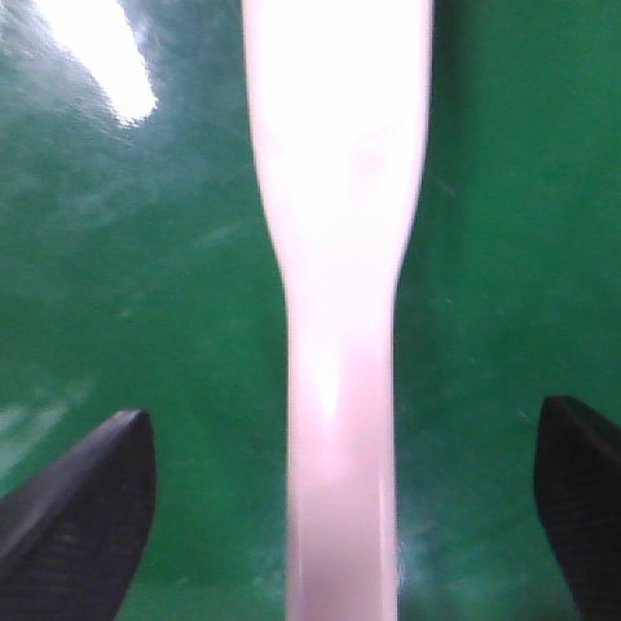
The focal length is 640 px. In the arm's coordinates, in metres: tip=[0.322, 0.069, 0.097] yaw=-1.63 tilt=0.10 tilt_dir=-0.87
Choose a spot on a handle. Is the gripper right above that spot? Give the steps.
Handle: at (339, 259)
Going straight down, the gripper lands at: (333, 391)
Offset right in the image ~ 0.001 m
Offset up in the image ~ 0.029 m
Image right, in the arm's axes = (cos(yaw), sin(yaw)) = (cos(-1.63), sin(-1.63)) = (-0.059, -0.998)
Image up, in the arm's axes = (-sin(yaw), cos(yaw)) = (0.998, -0.059)
Move = offset right * image right + offset up * image up = 0.001 * (-0.059, -0.998) + 0.029 * (0.998, -0.059) = (0.029, -0.003) m
New position = tip + move = (0.322, 0.069) + (0.029, -0.003) = (0.351, 0.066) m
Distance to move = sqrt(0.029**2 + (-0.003)**2) = 0.029 m
Lined up (within 0.02 m)? 0.029 >= 0.02, so no
